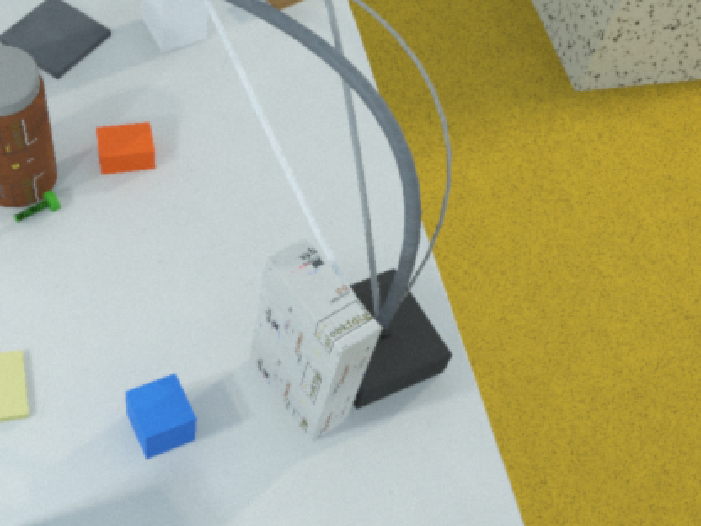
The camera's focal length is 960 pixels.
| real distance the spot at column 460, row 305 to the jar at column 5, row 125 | 1.253m |
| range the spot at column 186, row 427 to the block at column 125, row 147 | 0.292m |
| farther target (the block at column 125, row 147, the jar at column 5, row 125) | The block |
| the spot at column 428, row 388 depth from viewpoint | 0.826m |
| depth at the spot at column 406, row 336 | 0.809m |
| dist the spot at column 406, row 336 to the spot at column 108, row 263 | 0.269m |
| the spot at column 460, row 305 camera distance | 1.898m |
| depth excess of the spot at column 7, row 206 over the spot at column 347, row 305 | 0.175m |
